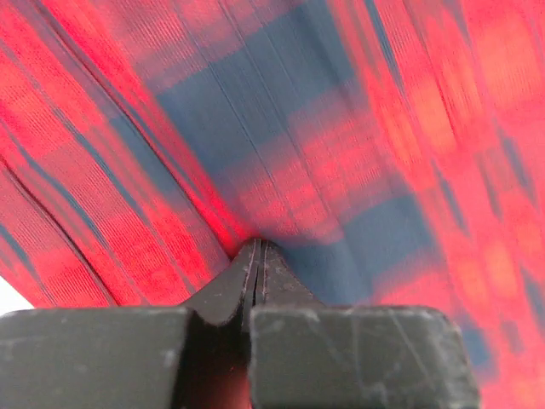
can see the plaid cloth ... 1
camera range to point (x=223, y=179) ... 13 cm
